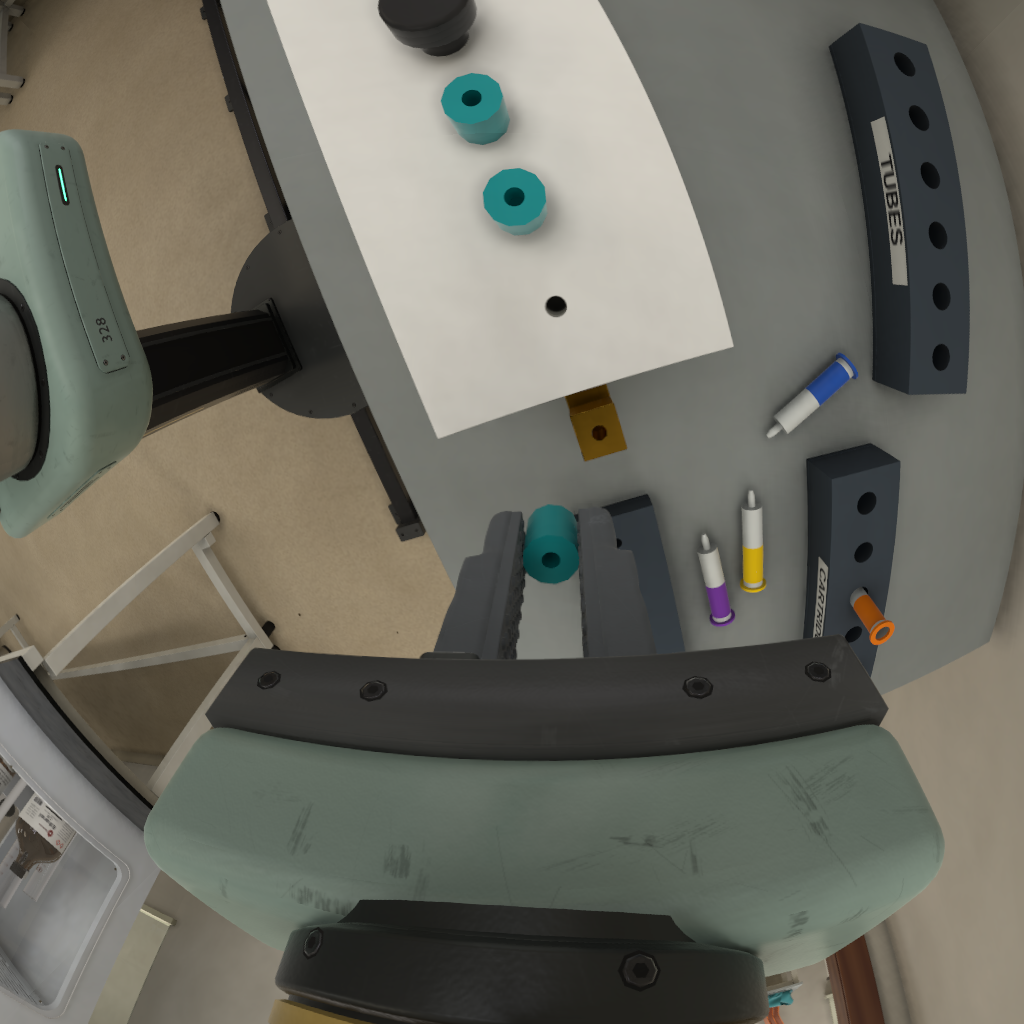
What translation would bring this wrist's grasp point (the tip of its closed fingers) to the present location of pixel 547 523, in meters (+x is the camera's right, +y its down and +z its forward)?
(-0.002, -0.004, -0.011)

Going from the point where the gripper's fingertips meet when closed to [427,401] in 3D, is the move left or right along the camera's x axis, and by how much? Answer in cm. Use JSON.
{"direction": "left", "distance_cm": 4.3}

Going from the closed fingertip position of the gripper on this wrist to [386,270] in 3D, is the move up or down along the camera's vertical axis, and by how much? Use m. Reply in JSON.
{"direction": "up", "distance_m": 0.090}

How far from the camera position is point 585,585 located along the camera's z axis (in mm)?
117

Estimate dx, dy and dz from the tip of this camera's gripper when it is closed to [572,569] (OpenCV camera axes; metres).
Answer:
(0.005, 0.010, -0.014)

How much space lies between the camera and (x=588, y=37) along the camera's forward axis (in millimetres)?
103

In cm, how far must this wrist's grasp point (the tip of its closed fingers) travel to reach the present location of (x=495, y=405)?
4.9

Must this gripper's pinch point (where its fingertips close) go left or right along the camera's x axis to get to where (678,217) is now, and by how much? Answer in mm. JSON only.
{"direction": "right", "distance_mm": 41}

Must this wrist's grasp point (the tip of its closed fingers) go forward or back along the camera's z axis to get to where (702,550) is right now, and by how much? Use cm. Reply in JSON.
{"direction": "forward", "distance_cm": 16.5}

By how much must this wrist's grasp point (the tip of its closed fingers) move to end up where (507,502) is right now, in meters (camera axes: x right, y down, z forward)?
(-0.017, -0.015, 0.171)

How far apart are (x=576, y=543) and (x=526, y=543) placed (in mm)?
16

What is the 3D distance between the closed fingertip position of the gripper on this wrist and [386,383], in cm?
19.5

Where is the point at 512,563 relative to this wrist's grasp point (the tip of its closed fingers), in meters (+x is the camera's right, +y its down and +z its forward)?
(-0.013, 0.006, -0.033)

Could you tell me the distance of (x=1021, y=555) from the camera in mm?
307

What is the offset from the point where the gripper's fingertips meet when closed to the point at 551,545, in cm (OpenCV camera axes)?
(-0.2, 0.2, -1.7)

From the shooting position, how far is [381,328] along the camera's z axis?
11.36 inches

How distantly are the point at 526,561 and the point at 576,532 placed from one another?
21mm

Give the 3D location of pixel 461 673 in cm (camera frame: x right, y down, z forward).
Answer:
(-0.8, 2.6, 7.4)

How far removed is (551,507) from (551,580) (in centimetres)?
2.6

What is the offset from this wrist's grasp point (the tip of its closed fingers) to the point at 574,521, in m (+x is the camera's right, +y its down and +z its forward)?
(0.008, -0.005, -0.001)
